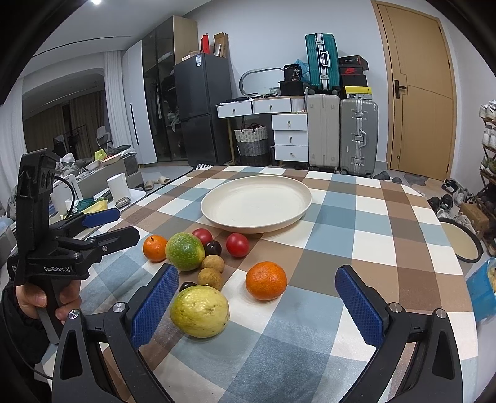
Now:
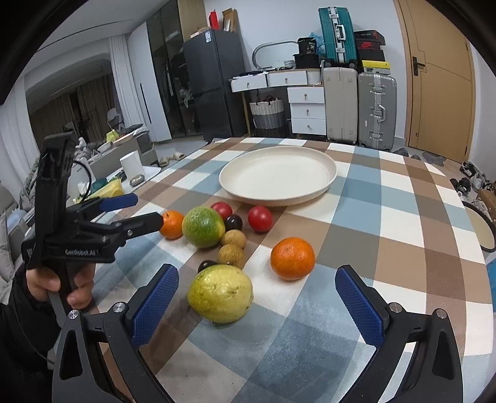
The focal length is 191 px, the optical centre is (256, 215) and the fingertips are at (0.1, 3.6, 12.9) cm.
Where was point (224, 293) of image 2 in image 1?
[202, 310]
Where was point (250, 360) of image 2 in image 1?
[228, 373]
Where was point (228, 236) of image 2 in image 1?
[207, 260]
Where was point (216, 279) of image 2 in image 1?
[195, 297]
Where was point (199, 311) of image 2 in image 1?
[180, 326]
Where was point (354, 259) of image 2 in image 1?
[326, 280]
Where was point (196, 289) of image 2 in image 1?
[177, 306]
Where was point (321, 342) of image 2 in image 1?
[295, 356]
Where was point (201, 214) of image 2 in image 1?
[183, 240]
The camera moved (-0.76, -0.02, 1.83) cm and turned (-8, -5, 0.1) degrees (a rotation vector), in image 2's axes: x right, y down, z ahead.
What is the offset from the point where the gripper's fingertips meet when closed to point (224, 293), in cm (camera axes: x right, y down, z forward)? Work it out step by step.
Match in image 1: (202, 310)
Lens distortion: too large to triangulate
Depth by eye ≈ 12.5 cm
Right of the camera ≈ -2.3 cm
Down from the camera ≈ 5.5 cm
Offset = (right, down, depth) − fingertips = (-2.3, 5.5, 12.5) − (0.1, 3.6, 12.9) = (-2.4, 1.9, -0.4) cm
Between the fingers? maybe
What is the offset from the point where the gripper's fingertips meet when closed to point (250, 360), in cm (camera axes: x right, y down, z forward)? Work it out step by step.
Match in image 1: (228, 373)
Lens distortion: too large to triangulate
Depth by eye ≈ 11.7 cm
Right of the camera ≈ -0.5 cm
Down from the camera ≈ 11.4 cm
Offset = (right, down, depth) − fingertips = (-0.5, 11.4, 11.7) − (0.1, 3.6, 12.9) = (-0.6, 7.8, -1.2) cm
Between the fingers? no
